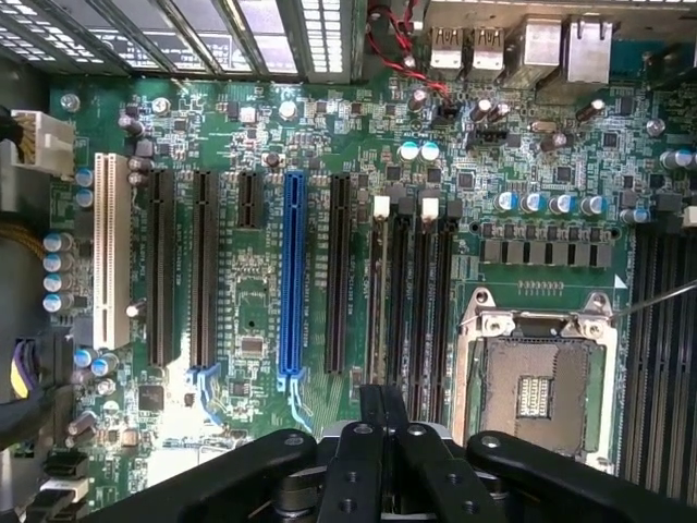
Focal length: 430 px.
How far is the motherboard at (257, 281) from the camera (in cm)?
19.9
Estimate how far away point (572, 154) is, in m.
0.197
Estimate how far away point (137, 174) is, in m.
0.187
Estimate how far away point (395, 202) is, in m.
0.194
